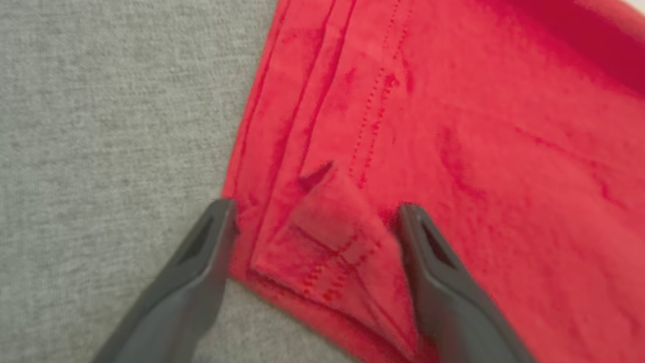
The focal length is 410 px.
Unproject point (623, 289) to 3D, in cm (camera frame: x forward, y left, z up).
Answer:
(11.3, -8.3, -3.0)

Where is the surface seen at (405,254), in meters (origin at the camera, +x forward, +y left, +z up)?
(0.095, -0.019, -0.017)

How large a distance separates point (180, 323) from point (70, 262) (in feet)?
0.108

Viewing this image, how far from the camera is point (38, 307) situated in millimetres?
77

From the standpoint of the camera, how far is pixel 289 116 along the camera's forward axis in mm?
111

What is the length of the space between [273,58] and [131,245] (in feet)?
0.212

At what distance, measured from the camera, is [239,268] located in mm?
92

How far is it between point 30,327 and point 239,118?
2.65 inches

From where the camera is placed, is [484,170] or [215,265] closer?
[215,265]

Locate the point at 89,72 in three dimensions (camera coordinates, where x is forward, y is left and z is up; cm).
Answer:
(10.2, 6.1, 2.8)

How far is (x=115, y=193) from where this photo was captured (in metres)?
0.091

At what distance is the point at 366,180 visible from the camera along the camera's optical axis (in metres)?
0.107

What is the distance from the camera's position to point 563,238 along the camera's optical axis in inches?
4.55

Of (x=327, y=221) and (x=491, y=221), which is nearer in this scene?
(x=327, y=221)

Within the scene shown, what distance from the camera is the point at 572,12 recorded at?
14.1 cm

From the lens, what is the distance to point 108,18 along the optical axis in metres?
0.111

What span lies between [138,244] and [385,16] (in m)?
0.101

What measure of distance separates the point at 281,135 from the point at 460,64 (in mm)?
69

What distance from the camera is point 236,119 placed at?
0.356 feet

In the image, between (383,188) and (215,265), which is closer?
(215,265)

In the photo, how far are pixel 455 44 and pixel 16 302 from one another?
0.142 m
